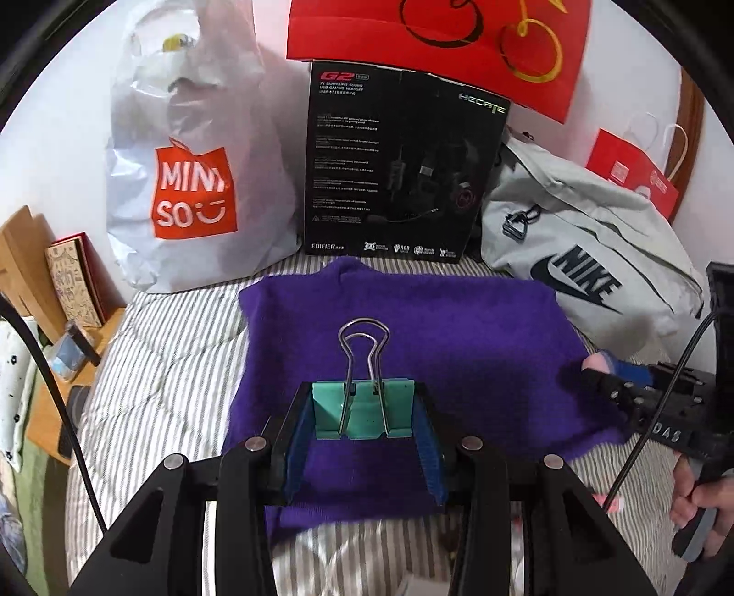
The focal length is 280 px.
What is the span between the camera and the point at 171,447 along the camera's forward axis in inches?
6.75

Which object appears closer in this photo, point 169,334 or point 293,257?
point 169,334

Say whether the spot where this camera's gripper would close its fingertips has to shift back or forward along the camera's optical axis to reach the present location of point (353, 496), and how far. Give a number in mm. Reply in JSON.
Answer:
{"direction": "forward", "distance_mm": 36}

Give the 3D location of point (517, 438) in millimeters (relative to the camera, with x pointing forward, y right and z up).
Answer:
(204, 135, -106)

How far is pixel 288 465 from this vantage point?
0.224ft

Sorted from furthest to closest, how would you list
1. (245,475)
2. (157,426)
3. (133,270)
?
(133,270), (157,426), (245,475)

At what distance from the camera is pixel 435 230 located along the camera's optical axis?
33.1 cm

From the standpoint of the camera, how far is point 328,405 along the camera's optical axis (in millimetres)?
109

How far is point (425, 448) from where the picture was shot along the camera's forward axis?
0.086 meters

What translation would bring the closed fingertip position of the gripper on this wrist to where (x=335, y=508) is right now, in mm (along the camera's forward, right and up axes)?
(26, -18, -92)

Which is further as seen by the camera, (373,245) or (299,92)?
(373,245)

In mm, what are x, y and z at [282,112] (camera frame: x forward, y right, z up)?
(224, -83, 212)

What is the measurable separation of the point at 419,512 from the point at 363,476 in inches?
1.94

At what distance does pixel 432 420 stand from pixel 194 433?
19.7cm

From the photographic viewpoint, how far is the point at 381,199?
296 mm

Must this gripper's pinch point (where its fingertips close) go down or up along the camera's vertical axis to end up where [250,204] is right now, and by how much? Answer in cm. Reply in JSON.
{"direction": "up", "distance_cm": 13.8}

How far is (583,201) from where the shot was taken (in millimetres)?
252

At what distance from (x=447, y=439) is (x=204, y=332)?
0.843 feet

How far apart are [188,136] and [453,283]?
0.281m

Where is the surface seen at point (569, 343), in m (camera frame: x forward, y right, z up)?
(0.256, 0.235, -0.029)

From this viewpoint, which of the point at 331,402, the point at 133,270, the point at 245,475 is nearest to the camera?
the point at 245,475

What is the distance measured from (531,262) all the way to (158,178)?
0.419 metres

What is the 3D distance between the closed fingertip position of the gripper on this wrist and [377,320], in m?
0.149

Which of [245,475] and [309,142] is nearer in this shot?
[245,475]

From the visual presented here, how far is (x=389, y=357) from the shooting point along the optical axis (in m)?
0.250

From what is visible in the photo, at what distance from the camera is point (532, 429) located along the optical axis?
0.210 m

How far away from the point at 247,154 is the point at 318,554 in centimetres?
29.8
